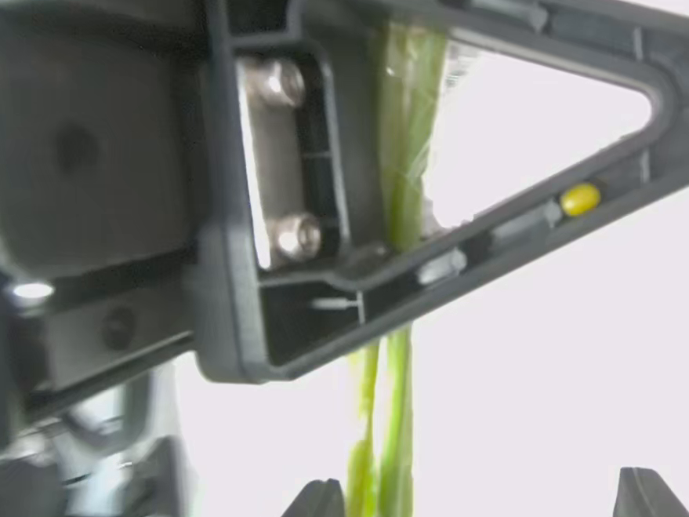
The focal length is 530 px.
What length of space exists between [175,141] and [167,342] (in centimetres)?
2.9

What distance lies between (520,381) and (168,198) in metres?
0.227

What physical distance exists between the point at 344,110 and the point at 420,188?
0.017 metres

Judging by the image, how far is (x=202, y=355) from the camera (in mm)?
89

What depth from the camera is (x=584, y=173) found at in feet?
0.237

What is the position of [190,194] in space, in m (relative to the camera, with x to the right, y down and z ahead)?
(-0.023, -0.010, 0.084)

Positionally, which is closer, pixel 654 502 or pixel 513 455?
pixel 654 502

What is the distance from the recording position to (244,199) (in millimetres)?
80

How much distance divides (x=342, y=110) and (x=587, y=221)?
39 millimetres

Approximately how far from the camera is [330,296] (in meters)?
0.082

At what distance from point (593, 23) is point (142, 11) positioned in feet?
0.198

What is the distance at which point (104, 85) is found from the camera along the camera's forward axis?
0.240ft

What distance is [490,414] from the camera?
272 millimetres

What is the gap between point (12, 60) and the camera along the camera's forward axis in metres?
0.065

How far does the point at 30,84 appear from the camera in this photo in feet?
0.218

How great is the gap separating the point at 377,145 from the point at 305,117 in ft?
0.040

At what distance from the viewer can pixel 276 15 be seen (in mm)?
78

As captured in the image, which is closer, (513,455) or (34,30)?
(34,30)

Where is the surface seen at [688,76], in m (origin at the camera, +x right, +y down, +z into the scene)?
(0.048, -0.023, 0.065)

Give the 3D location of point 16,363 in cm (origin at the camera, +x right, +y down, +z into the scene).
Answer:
(-4.0, 1.2, 7.5)
